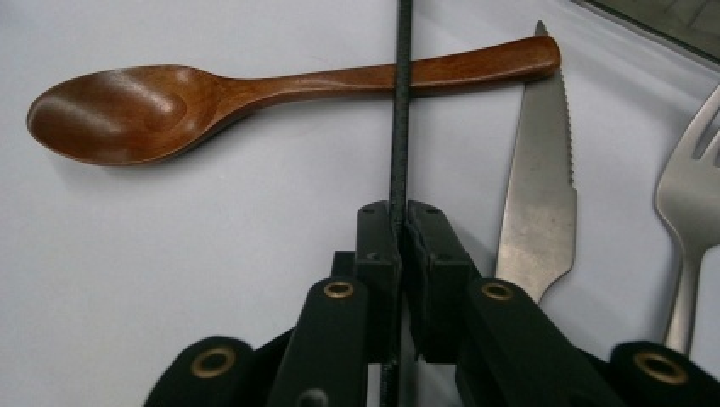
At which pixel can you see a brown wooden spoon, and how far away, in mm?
(170,102), 131 mm

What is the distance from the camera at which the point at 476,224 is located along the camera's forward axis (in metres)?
0.113

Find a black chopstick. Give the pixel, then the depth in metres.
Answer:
(399,102), 0.122 metres

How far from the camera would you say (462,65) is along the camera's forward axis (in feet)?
0.417

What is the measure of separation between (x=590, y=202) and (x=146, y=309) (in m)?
0.140

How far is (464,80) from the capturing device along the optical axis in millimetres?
126

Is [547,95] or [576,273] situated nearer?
[576,273]

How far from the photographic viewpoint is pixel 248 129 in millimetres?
136

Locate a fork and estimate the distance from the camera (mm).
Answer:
(691,204), 105 mm

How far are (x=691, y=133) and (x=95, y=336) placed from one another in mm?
193

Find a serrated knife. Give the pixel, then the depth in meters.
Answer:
(544,170), 0.115 meters

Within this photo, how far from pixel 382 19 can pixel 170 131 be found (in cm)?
9.3

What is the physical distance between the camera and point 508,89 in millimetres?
130

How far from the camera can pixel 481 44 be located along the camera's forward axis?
0.454 feet

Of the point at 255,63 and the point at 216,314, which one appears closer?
the point at 216,314

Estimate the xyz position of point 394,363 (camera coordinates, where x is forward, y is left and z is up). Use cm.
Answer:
(8.2, -0.8, -3.6)

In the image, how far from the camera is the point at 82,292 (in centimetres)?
11.9

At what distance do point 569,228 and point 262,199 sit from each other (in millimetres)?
96

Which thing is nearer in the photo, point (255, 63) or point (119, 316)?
point (119, 316)

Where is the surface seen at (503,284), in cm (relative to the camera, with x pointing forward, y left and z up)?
(7.0, -2.8, -1.5)

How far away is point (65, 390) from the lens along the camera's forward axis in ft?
0.354
